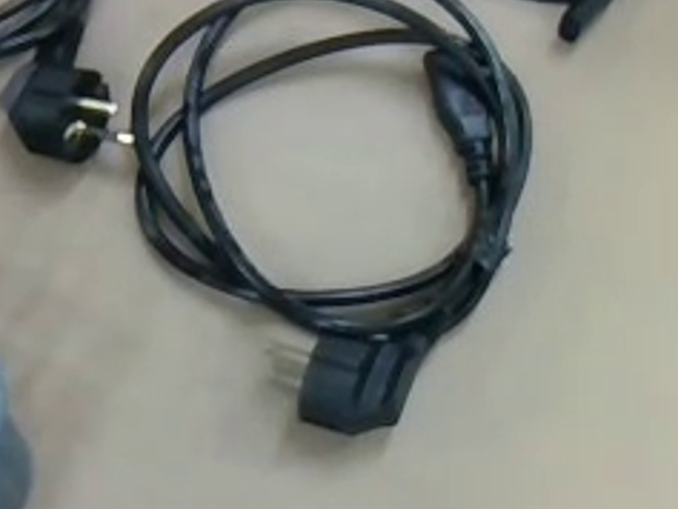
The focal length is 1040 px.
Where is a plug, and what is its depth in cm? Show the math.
Location: (58, 107)
Opposite edges: (17, 131), (106, 91)
Apparent size = √((106 − 17)² + (131 − 91)²) = 98 px
Actual size ≈ 3.7 cm
Depth = focal length × actual size / apparent size = 1040 × 3.7 / 98 = 39.3 cm
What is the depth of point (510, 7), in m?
0.43
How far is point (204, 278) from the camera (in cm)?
39.6
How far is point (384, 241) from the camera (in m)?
0.41
